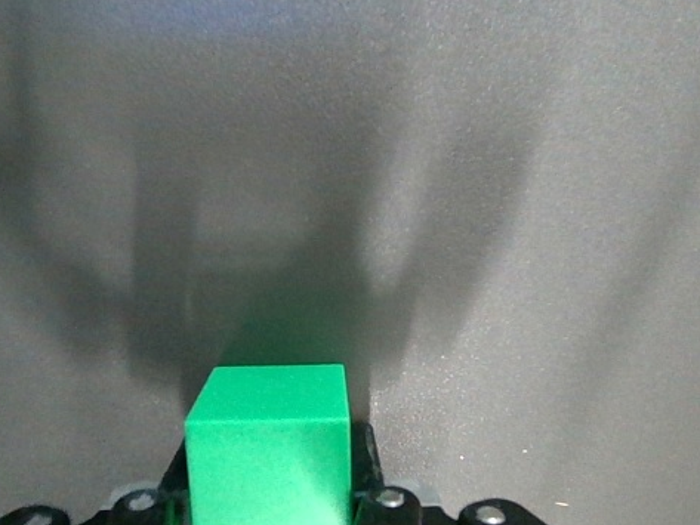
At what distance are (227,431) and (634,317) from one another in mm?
109

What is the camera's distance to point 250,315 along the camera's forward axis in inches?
5.92

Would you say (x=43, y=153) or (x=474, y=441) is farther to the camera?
(x=474, y=441)

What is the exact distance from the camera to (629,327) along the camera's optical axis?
0.157 metres

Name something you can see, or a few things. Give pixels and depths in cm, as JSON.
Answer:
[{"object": "green cube", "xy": [268, 468], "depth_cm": 12.2}]

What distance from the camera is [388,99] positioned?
131mm

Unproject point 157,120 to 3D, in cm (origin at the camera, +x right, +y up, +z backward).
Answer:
(-4.4, 3.3, -13.0)

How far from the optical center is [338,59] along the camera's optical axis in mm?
127

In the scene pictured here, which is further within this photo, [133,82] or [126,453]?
[126,453]

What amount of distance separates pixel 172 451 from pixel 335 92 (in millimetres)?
113

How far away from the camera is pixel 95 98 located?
0.127m

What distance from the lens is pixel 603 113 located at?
13.4cm

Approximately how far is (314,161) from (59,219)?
0.065 meters

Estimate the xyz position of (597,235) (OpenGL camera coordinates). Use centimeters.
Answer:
(6.1, 0.7, -14.6)

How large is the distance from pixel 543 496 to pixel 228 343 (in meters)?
0.108

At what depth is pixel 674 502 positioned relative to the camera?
0.595 feet

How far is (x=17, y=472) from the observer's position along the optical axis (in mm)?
168

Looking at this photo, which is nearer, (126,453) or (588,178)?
(588,178)
